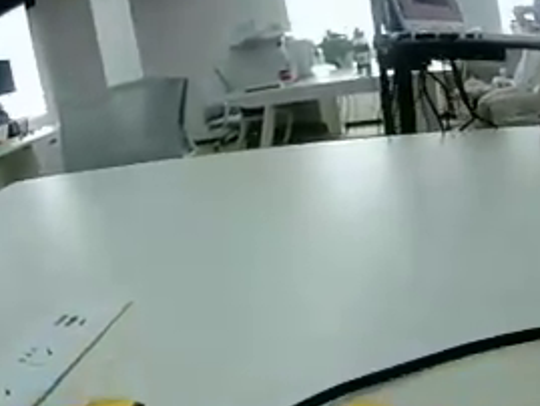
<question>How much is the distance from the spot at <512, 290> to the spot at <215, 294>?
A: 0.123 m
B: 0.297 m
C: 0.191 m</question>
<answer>C</answer>
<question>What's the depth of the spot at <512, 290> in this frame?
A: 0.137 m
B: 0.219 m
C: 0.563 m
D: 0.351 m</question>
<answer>B</answer>
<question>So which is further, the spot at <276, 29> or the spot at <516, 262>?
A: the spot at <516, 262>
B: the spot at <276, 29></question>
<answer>B</answer>
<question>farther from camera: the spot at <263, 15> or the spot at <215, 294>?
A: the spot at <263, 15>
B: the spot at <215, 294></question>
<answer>A</answer>
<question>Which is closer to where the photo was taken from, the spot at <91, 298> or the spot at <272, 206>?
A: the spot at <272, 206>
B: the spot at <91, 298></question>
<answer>B</answer>
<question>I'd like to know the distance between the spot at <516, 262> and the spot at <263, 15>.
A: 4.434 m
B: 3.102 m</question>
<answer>A</answer>
